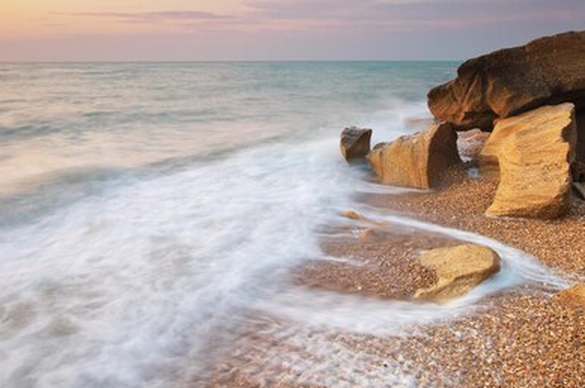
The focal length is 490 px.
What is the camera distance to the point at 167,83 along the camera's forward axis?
40.1 m

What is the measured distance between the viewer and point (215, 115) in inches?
785

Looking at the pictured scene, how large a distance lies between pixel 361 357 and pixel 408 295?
0.99 meters

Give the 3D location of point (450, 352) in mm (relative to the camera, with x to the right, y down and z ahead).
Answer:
(1077, 1069, 3371)

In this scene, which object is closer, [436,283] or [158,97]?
[436,283]

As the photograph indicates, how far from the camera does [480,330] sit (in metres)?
3.56

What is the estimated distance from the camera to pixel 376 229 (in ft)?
19.9

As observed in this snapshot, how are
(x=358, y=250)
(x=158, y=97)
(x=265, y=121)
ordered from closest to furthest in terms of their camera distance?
(x=358, y=250) < (x=265, y=121) < (x=158, y=97)

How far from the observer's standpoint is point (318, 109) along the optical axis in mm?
21996

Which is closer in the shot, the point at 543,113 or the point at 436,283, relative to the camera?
the point at 436,283

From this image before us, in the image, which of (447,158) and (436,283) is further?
(447,158)

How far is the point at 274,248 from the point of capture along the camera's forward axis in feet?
19.4

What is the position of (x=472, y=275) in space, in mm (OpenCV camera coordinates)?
(1574, 705, 4250)

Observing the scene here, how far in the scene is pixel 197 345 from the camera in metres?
4.03

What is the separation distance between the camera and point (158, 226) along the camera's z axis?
7.05 m

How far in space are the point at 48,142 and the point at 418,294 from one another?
12378 millimetres

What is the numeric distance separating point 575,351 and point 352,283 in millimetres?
2035

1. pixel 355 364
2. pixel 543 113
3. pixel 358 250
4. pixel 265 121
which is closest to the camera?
pixel 355 364

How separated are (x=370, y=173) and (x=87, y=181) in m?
5.37

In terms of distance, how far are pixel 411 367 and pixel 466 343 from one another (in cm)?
46

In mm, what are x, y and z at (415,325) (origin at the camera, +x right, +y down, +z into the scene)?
(951, 999, 3800)

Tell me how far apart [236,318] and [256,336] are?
40 centimetres

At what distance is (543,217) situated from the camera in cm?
546
